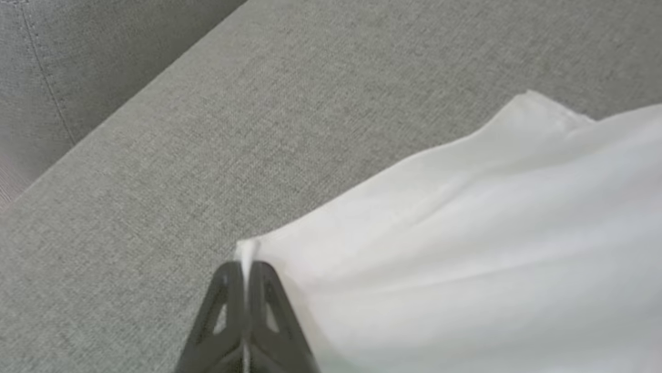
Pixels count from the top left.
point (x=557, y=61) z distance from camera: 7.4 in
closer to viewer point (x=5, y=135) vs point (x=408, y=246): point (x=408, y=246)
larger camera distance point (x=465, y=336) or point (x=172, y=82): point (x=172, y=82)
